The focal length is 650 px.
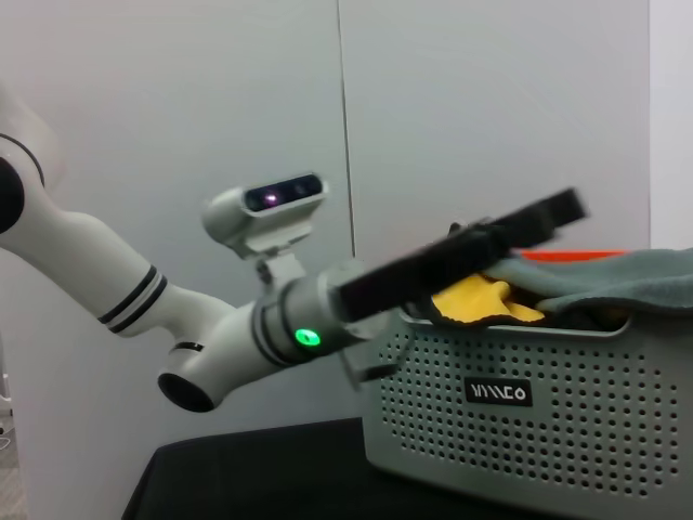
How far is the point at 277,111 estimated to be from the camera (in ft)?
2.392

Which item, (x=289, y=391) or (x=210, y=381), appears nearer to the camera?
(x=210, y=381)

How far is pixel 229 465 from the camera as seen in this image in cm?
68.4

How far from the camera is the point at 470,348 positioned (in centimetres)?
54.0

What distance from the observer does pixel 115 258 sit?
46.7 cm

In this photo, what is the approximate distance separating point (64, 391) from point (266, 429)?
228 mm

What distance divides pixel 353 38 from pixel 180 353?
0.414 m

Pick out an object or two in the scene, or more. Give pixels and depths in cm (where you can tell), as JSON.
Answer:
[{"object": "towel", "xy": [606, 272]}, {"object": "box", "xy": [541, 434], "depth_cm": 51.8}]

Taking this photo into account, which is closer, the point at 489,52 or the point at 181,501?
the point at 181,501

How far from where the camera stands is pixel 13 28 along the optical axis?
68.8cm

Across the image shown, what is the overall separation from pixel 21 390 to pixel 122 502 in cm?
16.9

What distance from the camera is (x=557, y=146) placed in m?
0.801

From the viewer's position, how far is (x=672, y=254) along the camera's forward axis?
572 millimetres

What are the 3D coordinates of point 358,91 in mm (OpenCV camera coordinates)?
(6, -192, 740)

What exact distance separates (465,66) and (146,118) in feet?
1.188

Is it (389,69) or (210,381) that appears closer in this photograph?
(210,381)

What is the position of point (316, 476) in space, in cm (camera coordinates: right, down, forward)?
(-3.6, 20.9, 64.4)

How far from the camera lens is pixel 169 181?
72.7 centimetres
